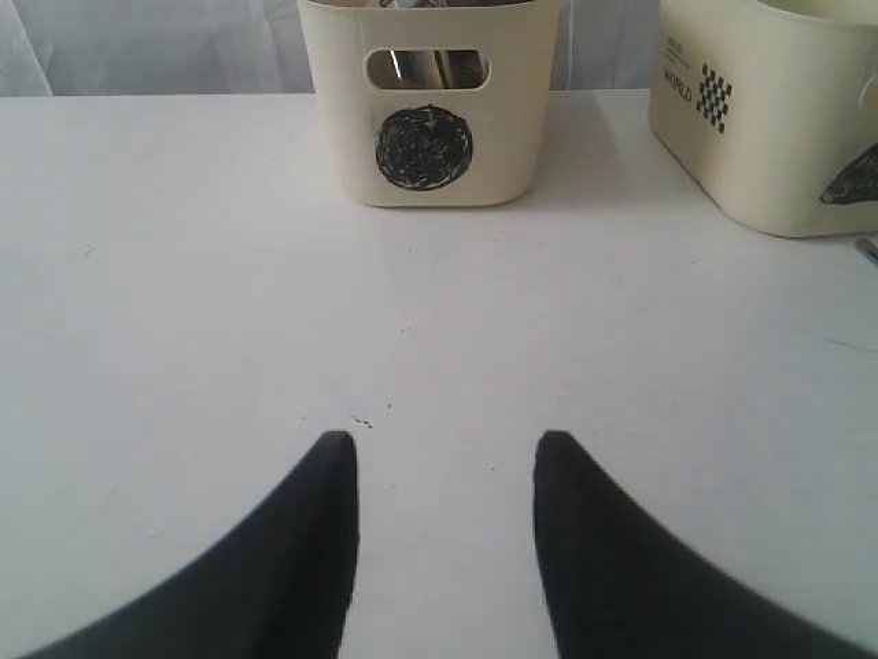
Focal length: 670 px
end effector aim correction toward the circle bin at x=409, y=147 ... 2cm to the left / 1cm up
the circle bin at x=409, y=147 along-axis offset from the gripper tips ... 36cm
